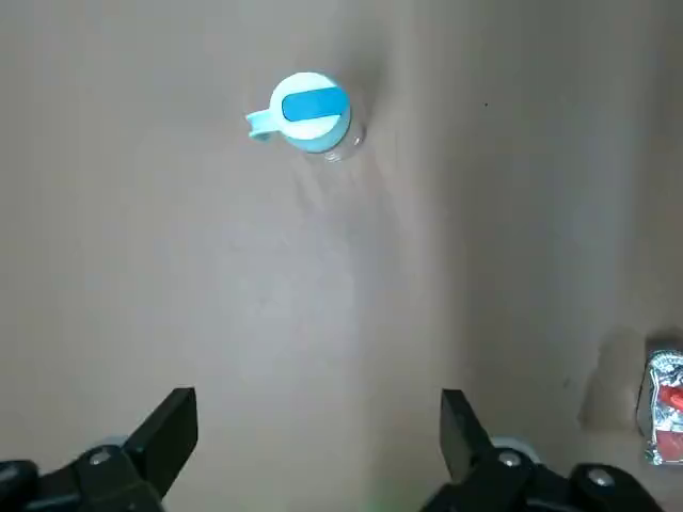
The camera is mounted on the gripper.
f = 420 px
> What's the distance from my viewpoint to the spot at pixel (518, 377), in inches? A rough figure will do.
approx. 23 in
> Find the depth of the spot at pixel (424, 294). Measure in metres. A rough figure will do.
approx. 0.56 m
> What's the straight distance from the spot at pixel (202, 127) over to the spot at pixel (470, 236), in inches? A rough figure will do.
approx. 15 in
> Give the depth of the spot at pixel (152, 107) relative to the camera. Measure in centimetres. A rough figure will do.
approx. 54 cm
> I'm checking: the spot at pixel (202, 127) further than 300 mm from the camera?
yes
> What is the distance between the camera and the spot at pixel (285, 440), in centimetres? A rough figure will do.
approx. 62 cm
